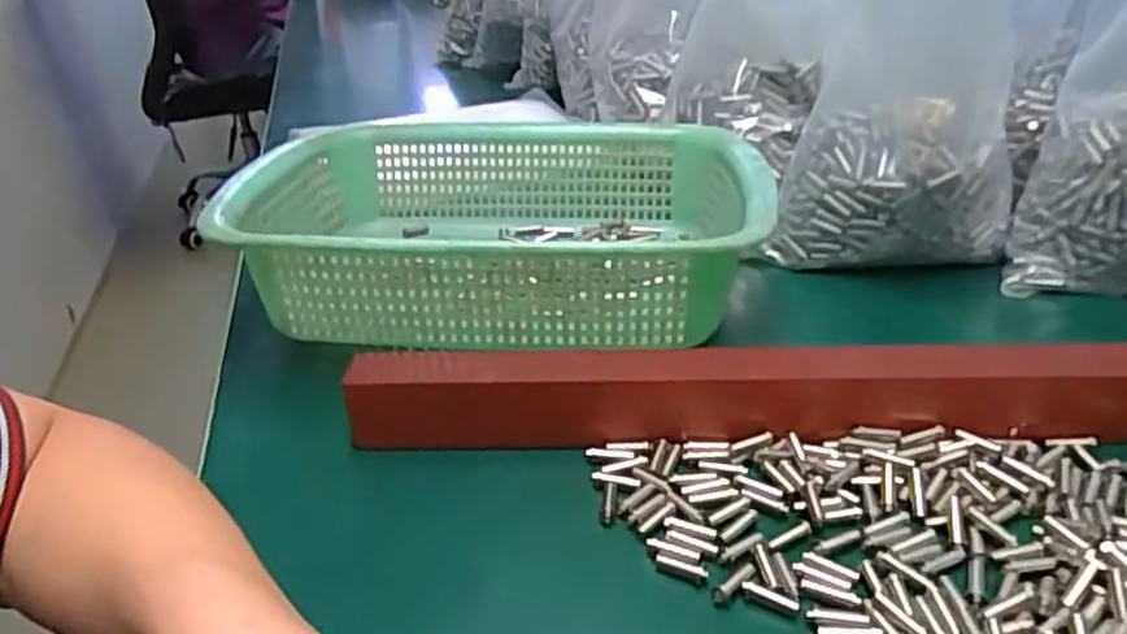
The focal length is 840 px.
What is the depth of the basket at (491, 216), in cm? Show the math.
Opposite edges: (197, 227), (773, 227)
Real size ~ 35.3 cm
Size in pixels = 773 - 197 = 576 px
Depth = focal length * real size / size in pixels = 840 * 35.3 / 576 = 51.5 cm
